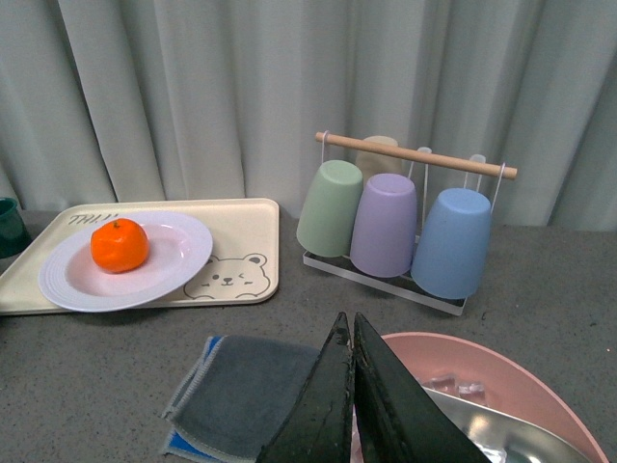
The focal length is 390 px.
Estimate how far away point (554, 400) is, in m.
0.268
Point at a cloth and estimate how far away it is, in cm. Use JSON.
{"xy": [238, 393], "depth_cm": 37.4}
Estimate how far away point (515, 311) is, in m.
0.493
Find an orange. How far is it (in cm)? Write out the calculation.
Pixel: (119, 245)
Edges: (111, 222), (127, 270)
Size in the image = √((127 − 111)² + (270 − 222)²) = 51 px
Actual size ≈ 7.2 cm
Depth = focal length × actual size / size in the image = 390 × 7.2 / 51 = 55.1 cm
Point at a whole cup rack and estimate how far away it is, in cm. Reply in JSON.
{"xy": [401, 286], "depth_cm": 50.7}
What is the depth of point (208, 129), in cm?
61.5
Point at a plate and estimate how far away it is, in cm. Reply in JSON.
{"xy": [71, 280], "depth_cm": 49.9}
